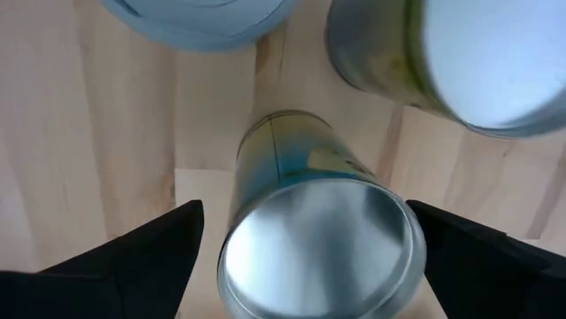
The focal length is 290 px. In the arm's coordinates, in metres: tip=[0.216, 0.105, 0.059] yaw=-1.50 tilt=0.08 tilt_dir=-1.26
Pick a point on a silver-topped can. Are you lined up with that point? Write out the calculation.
Silver-topped can: at (319, 252)
Where the gripper would land: (309, 209)
Offset right in the picture ≈ 0.001 m
Offset up in the picture ≈ -0.007 m
Picture right, in the arm's axes = (cos(yaw), sin(yaw)) = (cos(-1.50), sin(-1.50)) = (0.071, -0.997)
Picture up, in the arm's axes = (-sin(yaw), cos(yaw)) = (0.997, 0.071)
Move = offset right * picture right + offset up * picture up = 0.001 * (0.071, -0.997) + (-0.007) * (0.997, 0.071) = (-0.007, -0.001) m
New position = tip + move = (0.216, 0.105) + (-0.007, -0.001) = (0.209, 0.104) m
Distance to move = sqrt((-0.007)^2 + (-0.001)^2) = 0.007 m
Lined up (within 0.02 m)? 0.007 < 0.02, so yes
